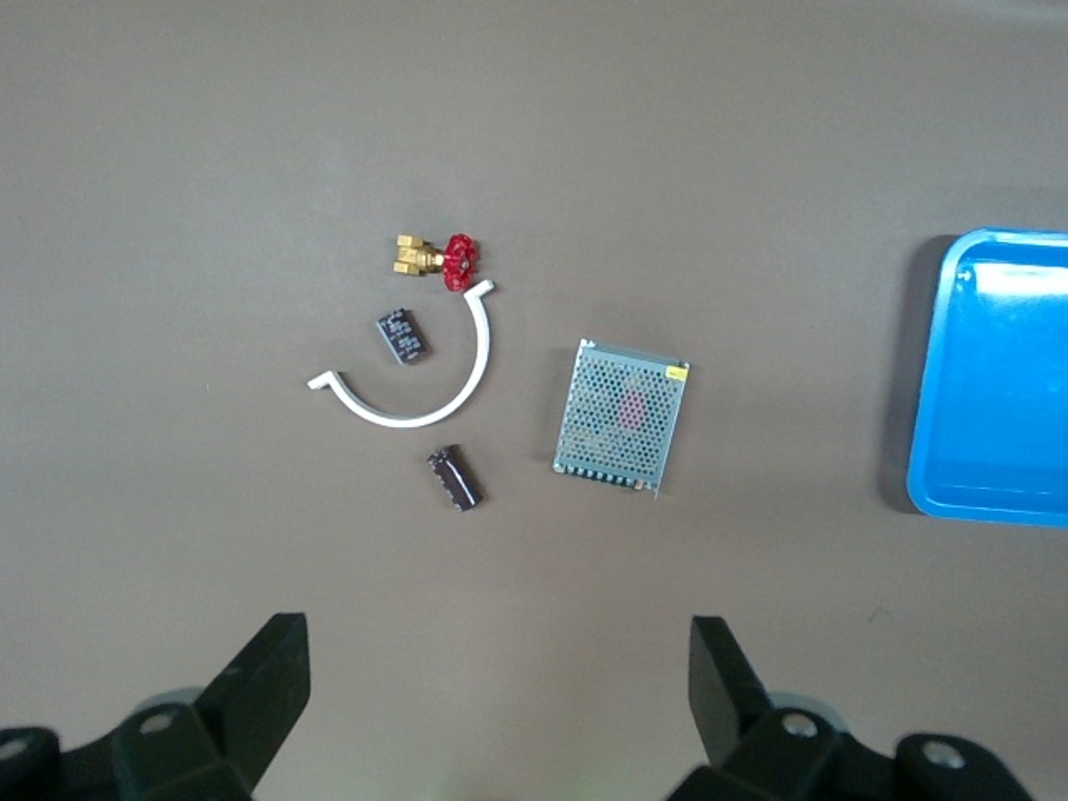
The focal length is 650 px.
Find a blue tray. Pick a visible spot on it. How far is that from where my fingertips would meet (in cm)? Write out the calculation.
Where the fingertips would meet: pixel (498, 651), depth ≈ 16.4 cm
Blue tray: pixel (988, 463), depth ≈ 61.8 cm
Forward = object depth - fingertip depth = 61.8 - 16.4 = 45.4 cm
Right of the fingertips ≈ 44.4 cm
Down from the fingertips ≈ -0.9 cm
Total distance = √(forward² + right² + down²) = √(45.4² + 44.4² + (-0.9)²) = 63.5 cm
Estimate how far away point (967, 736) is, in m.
0.66
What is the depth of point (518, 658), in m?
0.67
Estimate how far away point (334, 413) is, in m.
0.64
